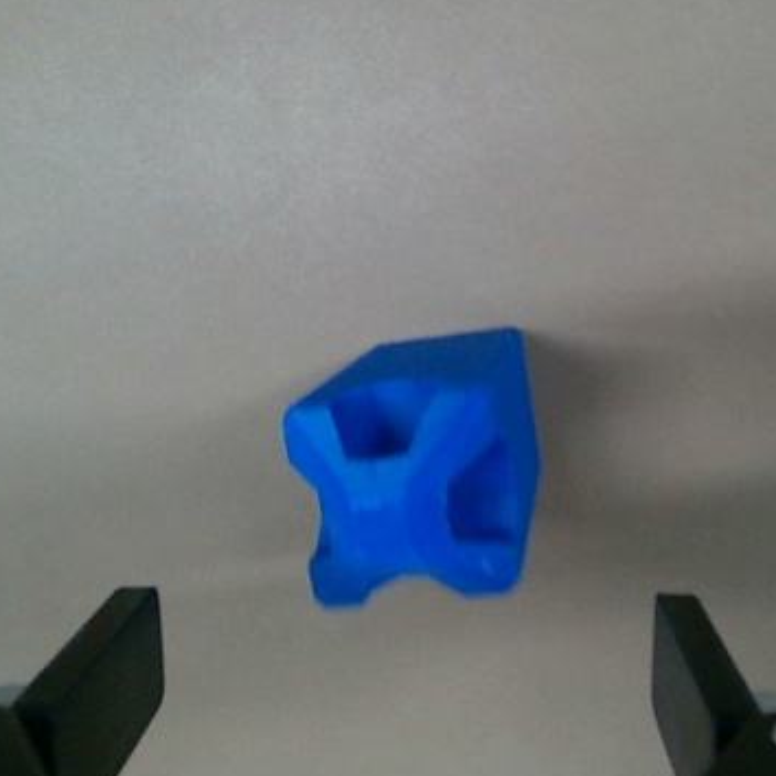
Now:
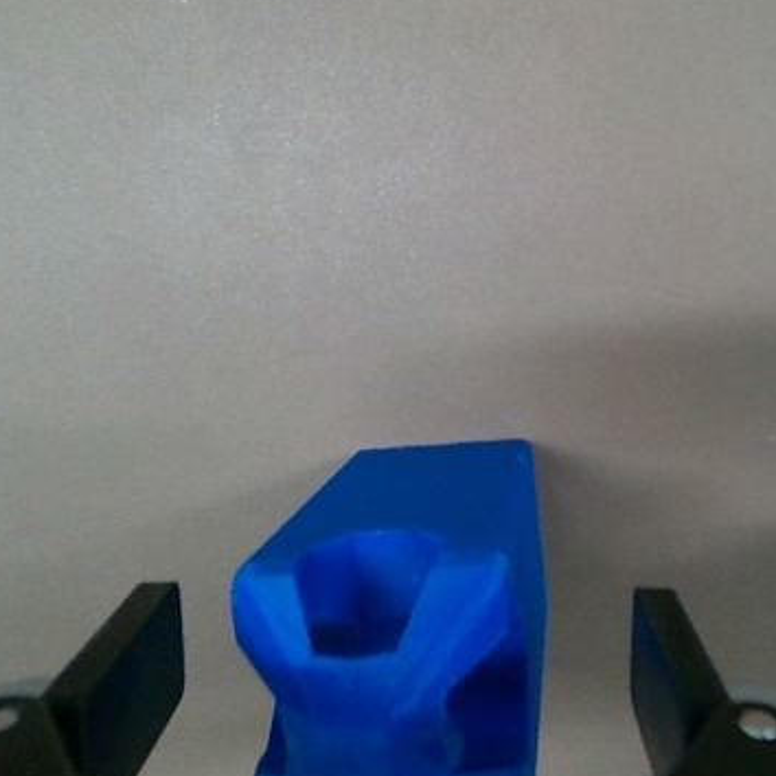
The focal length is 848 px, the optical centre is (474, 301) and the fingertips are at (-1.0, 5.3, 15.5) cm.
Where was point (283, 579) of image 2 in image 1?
[322, 413]
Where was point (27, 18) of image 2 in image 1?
out of view
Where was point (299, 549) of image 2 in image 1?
[331, 397]
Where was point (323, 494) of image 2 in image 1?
[348, 367]
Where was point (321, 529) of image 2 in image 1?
[348, 384]
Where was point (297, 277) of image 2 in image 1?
[318, 202]
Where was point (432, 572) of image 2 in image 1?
[435, 398]
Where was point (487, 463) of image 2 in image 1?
[482, 339]
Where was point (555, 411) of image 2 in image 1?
[542, 303]
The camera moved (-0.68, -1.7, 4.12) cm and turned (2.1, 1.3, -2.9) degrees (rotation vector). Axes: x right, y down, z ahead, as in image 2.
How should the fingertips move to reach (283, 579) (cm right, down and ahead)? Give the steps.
Match in image 1: (322, 413)
Lens distortion: small
With the camera's turn undone = (322, 413) rotated by (-2.1, -1.3, 2.9) degrees = (295, 437)
Disparity in y = 437 - 579 = -142 px
Pixels from centre = 437 - 301 = 136 px
Depth = (focal length * move down - pixels from centre * move ahead) / disparity = (848 * (-1.7) - 136 * 4.12) / (-142) = (-1441.6 - 560.32) / (-142) = -2001.92 / (-142) = 14.1 cm
Right of the camera = (x - centre x) * depth / focal length = (283 - 474) * 14.1 / 848 = -3.2 cm
Down from the camera = (y - centre y) * depth / focal length = (579 - 301) * 14.1 / 848 = 4.6 cm
Offset = (right, down, depth) - fingertips = (-3.2, 4.6, 14.1) - (-1.0, 5.3, 15.5) = (-2.2, -0.7, -1.4) cm
Between the fingers? maybe
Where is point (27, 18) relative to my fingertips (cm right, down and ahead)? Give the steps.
Match in image 1: out of view, so can't triangulate
Depth by eye ≈ 21.8 cm
Right of the camera ≈ -11.6 cm
Down from the camera ≈ -7.4 cm
Offset = (right, down, depth) - fingertips = (-11.6, -7.4, 21.8) - (-1.0, 5.3, 15.5) = (-10.6, -12.7, 6.3) cm
Between the fingers? no
